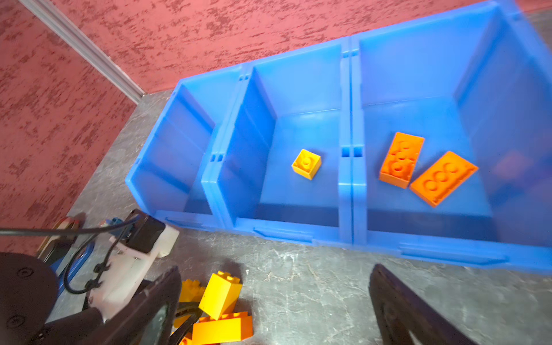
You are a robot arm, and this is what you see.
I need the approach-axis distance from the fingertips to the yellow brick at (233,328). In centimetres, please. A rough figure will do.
About 6 cm, forward only.
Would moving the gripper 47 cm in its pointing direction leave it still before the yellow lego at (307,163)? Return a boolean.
False
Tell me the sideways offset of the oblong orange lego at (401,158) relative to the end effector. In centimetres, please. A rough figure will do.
About 17 cm to the right.
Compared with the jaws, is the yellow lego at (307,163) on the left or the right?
My answer: right.
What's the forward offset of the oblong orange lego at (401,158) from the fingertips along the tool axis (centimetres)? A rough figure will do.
16 cm from the fingertips.
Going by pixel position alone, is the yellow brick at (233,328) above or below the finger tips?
The yellow brick at (233,328) appears below the finger tips in the shot.
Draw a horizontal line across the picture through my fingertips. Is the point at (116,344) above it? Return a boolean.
False.
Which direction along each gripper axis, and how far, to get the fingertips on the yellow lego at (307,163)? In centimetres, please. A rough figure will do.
You'd move 6 cm to the right, 4 cm down and 20 cm forward.
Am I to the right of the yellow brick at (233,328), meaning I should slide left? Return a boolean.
True
